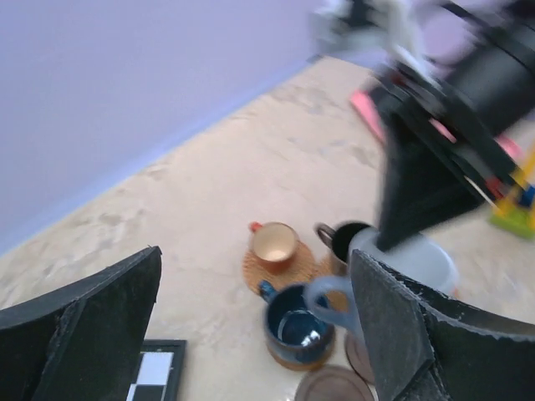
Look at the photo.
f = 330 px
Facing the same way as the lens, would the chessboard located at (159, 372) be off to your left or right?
Left.
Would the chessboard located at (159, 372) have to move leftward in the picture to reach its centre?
No.
